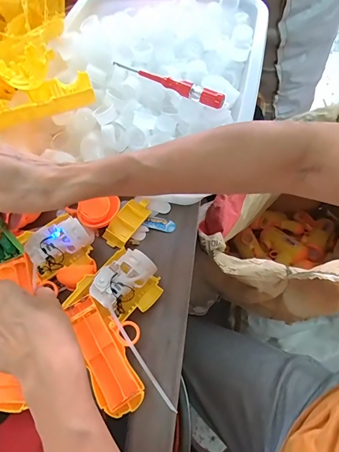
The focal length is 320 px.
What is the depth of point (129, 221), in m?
0.398
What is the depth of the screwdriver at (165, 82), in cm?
40.6
